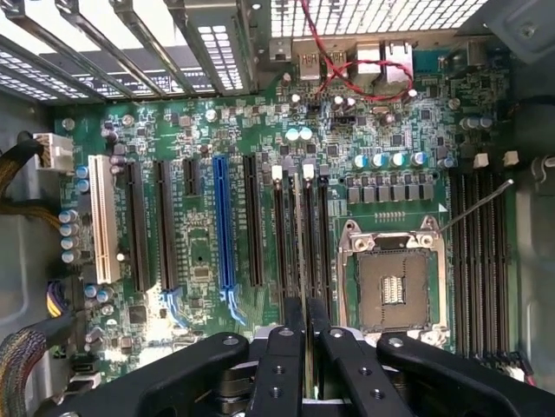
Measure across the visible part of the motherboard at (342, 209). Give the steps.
Actual size ≈ 31.6 cm
Opposite edges: (63, 231), (510, 197)
Apparent size = √((510 - 63)² + (231 - 197)²) = 448 px
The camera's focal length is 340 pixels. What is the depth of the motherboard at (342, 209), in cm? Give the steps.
Distance = focal length · actual size / apparent size = 340 · 31.6 / 448 = 24.0 cm
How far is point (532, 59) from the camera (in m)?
0.187
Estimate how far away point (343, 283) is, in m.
0.243
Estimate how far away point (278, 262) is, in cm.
24.1
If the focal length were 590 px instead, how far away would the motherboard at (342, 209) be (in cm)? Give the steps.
Distance = focal length · actual size / apparent size = 590 · 31.6 / 448 = 41.6 cm
